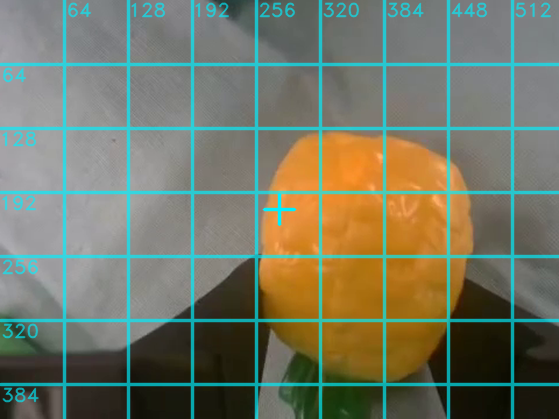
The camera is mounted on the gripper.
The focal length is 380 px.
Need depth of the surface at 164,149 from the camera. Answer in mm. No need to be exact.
121 millimeters
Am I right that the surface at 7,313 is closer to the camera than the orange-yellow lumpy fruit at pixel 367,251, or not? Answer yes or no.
No
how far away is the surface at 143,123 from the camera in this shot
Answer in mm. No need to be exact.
123 millimeters
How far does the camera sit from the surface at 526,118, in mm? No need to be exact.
95 millimeters
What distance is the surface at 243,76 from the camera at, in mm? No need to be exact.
114 millimeters
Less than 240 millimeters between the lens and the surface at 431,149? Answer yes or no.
Yes
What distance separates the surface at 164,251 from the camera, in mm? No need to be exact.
121 millimeters
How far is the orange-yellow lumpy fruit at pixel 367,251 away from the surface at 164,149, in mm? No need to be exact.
79 millimeters
